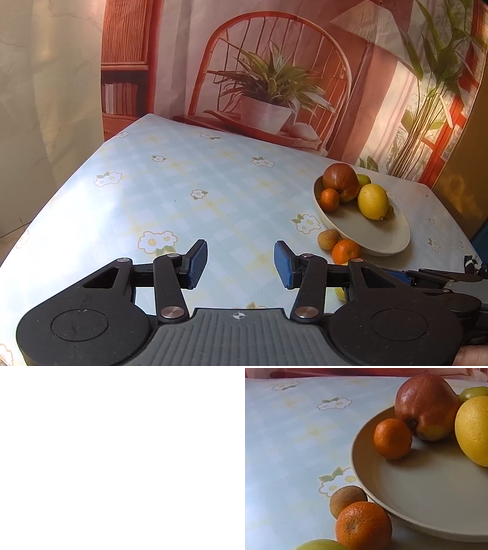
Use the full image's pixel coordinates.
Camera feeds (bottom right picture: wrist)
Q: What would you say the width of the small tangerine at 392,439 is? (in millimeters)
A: 35 mm
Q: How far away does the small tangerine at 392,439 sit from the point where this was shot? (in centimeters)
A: 25.6 cm
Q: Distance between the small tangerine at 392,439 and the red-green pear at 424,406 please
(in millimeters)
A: 42 mm
